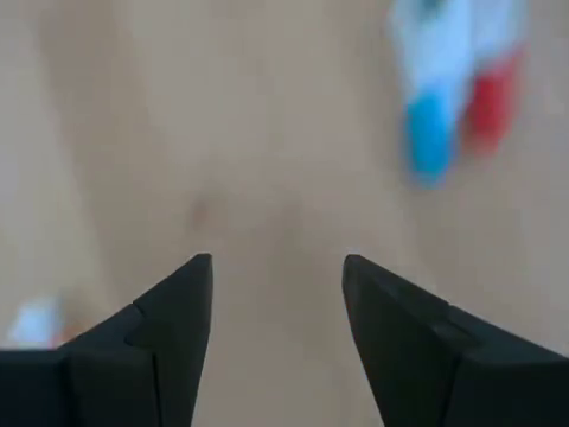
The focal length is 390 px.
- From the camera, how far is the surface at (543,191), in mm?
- I'd say 184 mm.
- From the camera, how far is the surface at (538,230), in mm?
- I'd say 183 mm.
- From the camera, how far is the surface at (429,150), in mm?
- I'd say 173 mm.
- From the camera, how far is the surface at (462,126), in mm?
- I'd say 182 mm.
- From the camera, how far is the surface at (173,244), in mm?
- I'd say 177 mm.
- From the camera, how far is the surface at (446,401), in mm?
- I'd say 65 mm.
